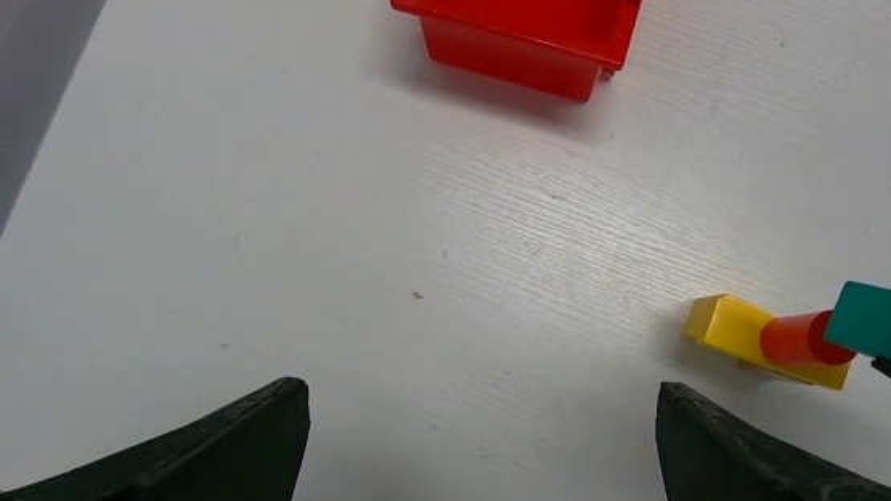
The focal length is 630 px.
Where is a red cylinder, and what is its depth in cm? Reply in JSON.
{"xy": [793, 341], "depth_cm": 28.1}
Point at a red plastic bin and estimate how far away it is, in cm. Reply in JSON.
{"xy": [525, 8], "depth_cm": 38.4}
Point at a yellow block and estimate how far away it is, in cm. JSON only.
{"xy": [726, 325], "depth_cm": 31.8}
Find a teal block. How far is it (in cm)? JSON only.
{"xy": [890, 325], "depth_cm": 23.0}
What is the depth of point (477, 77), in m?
0.386
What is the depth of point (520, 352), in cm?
38.1
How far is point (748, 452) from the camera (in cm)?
9.7
